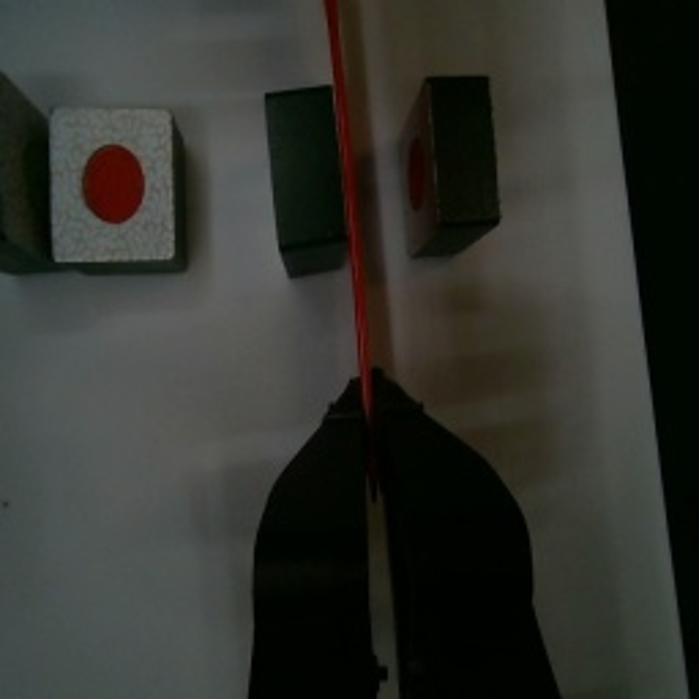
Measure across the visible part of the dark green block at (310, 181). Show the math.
Physical size ≈ 1.6 cm
Opposite edges: (275, 185), (340, 179)
Size in pixels = √((340 − 275)² + (185 − 179)²) = 65 px
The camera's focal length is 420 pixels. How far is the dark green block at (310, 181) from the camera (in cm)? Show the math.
Distance = focal length × physical size / size in pixels = 420 × 1.6 / 65 = 10.3 cm
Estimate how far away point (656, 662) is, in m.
0.151
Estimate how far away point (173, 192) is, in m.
0.117
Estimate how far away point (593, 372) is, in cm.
14.8
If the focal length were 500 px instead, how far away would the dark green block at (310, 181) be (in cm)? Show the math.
Distance = focal length × physical size / size in pixels = 500 × 1.6 / 65 = 12.3 cm
